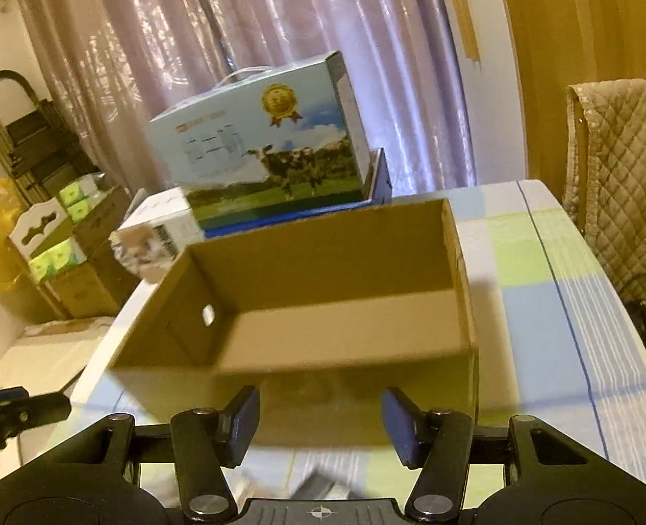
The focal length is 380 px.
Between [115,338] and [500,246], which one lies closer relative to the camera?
[500,246]

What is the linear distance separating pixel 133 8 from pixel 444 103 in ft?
4.507

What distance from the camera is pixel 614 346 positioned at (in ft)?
1.034

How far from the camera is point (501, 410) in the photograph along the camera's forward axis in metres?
0.311

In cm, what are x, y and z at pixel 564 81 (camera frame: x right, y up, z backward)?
(41.1, 32.4, -50.9)

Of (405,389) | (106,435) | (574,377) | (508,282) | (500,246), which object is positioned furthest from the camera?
(500,246)

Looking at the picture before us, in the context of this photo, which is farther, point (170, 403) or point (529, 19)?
point (529, 19)

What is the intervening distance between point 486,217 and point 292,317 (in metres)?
0.342

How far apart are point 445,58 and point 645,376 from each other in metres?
1.281

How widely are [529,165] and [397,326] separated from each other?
0.430 m

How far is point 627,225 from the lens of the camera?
0.533 meters

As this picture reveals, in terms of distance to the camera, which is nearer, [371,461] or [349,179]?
[371,461]

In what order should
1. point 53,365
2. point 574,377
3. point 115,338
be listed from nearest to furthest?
1. point 574,377
2. point 115,338
3. point 53,365

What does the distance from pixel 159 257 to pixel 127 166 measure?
4.526ft

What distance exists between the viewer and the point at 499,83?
0.695 meters

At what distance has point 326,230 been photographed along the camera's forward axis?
17.26 inches

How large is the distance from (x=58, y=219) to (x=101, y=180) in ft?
0.885

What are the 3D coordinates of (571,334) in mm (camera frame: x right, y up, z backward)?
(273, -71, -349)

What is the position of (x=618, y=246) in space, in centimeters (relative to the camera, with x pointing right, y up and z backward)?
(54.8, 4.8, -55.7)

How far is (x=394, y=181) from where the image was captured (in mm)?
1558

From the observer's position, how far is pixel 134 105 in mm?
1548

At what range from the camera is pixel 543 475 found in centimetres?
5.6

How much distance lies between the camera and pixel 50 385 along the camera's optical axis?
0.997 metres
